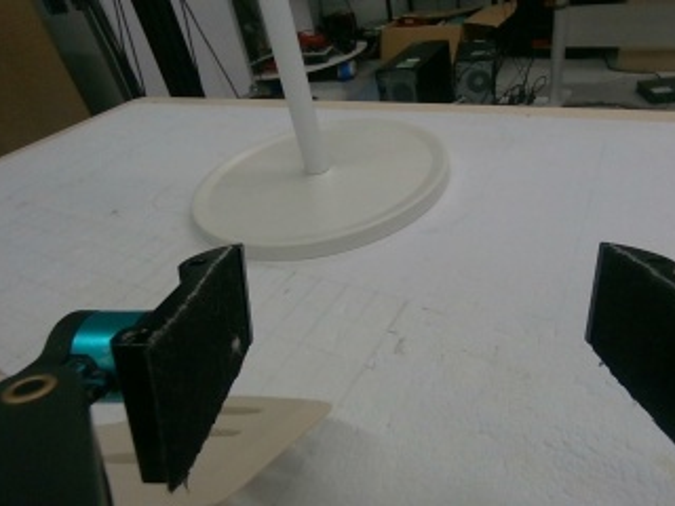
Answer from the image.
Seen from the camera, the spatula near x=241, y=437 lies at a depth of 182 millimetres.
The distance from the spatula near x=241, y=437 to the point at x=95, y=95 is 2402 millimetres.
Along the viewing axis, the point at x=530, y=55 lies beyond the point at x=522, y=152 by 2260 millimetres.
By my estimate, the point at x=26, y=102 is 1772 millimetres from the camera.
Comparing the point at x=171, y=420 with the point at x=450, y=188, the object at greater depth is the point at x=450, y=188.
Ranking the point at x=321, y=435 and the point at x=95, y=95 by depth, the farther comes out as the point at x=95, y=95.
